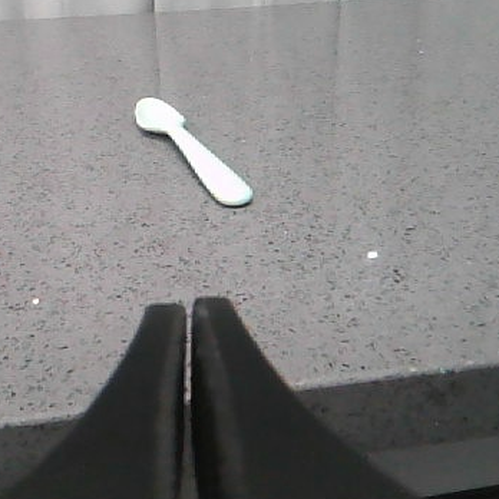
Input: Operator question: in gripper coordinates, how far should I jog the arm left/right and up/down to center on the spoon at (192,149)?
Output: Right: 12 millimeters, then down: 79 millimeters.
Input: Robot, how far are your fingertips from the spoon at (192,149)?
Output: About 324 millimeters.
